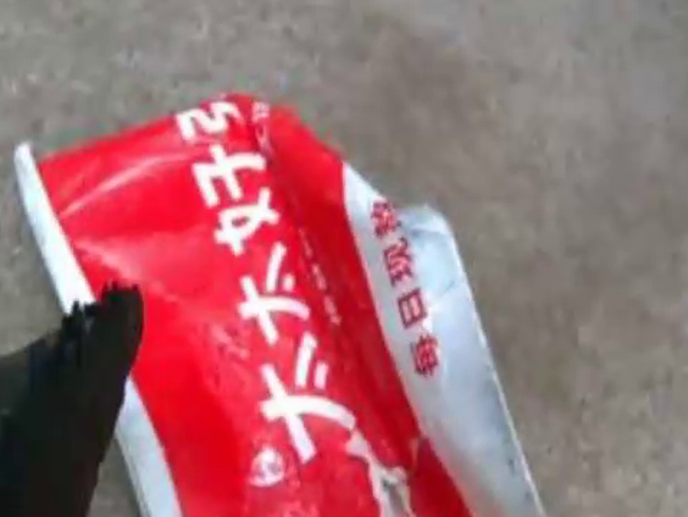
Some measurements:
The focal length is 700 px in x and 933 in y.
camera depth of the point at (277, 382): 18.1 centimetres.
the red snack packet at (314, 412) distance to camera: 18.1 centimetres.
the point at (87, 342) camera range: 10.5 centimetres.
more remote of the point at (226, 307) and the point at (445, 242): The point at (226, 307).
